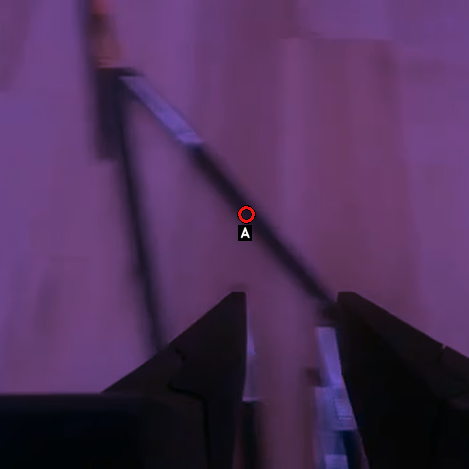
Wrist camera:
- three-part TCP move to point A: left 1.5 cm, up 1.3 cm, forward 4.3 cm
